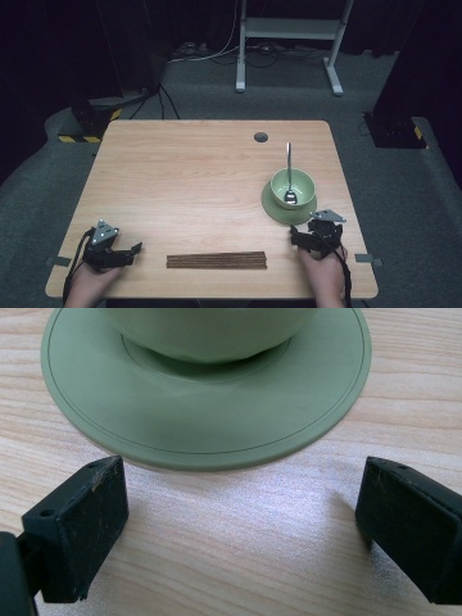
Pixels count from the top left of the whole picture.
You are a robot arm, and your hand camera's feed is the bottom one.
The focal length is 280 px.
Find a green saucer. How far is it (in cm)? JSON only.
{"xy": [204, 430], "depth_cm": 11.1}
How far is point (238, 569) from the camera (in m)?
0.09
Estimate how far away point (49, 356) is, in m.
0.13
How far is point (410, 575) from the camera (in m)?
0.07
